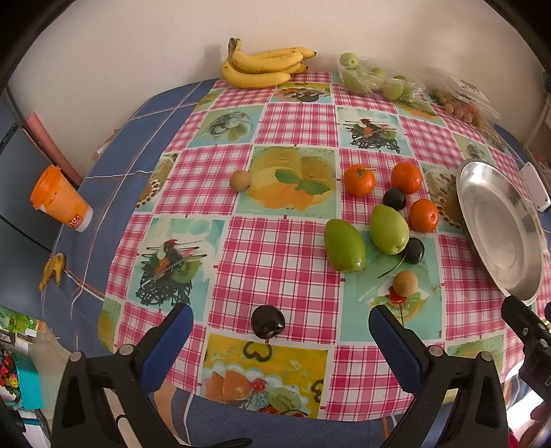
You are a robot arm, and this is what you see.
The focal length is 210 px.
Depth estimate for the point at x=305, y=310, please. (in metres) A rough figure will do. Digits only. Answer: 0.19
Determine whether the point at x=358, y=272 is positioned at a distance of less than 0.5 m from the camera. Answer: Yes
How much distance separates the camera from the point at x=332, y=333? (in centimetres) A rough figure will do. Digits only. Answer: 17
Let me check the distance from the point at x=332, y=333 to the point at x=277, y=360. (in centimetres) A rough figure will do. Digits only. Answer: 6
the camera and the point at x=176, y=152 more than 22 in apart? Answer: No
